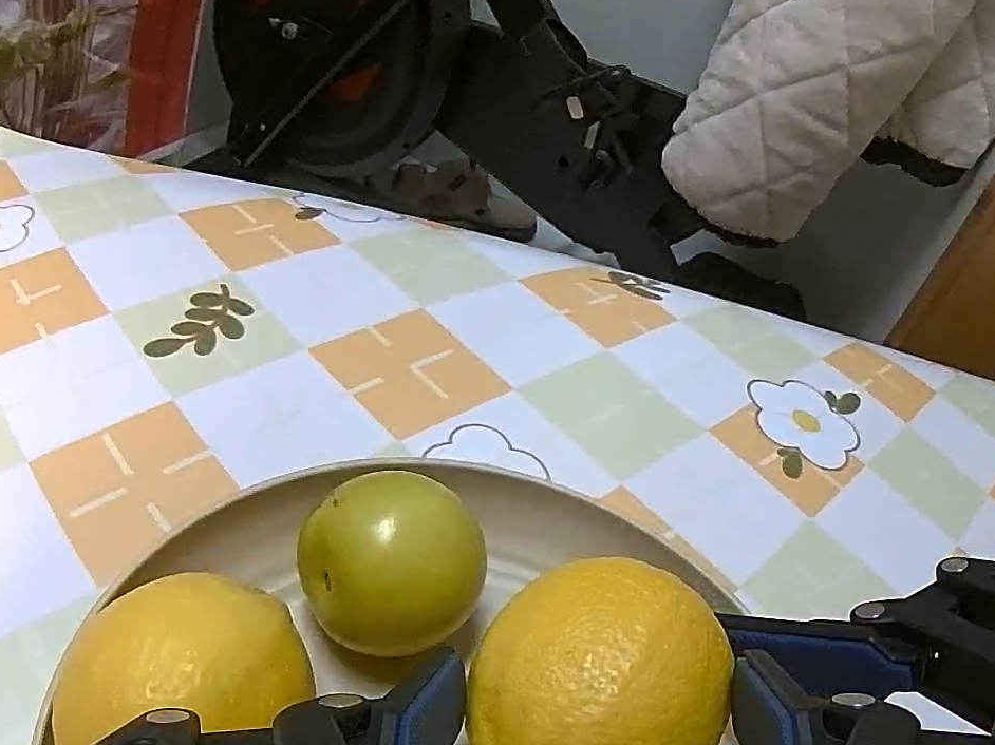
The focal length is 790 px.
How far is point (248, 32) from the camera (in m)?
0.970
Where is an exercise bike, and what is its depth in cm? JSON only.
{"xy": [351, 49], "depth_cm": 92.8}
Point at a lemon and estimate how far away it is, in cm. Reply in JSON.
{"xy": [210, 644], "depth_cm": 13.4}
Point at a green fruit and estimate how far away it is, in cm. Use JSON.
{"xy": [392, 558], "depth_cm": 17.6}
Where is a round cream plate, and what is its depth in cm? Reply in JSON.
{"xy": [539, 524], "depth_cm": 22.4}
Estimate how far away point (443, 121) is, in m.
1.030
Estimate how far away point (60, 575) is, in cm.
18.1
